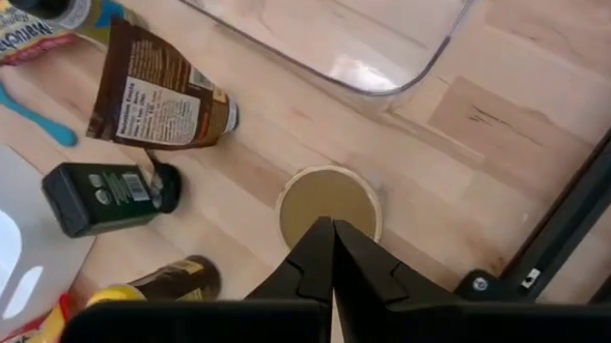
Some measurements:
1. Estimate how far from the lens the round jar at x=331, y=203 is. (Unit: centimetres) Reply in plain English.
Somewhere near 18.0 cm.
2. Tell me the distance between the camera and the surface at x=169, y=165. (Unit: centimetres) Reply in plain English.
Approximately 32.7 cm.
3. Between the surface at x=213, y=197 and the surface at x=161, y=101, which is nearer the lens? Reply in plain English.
It looks like the surface at x=161, y=101 is nearer.
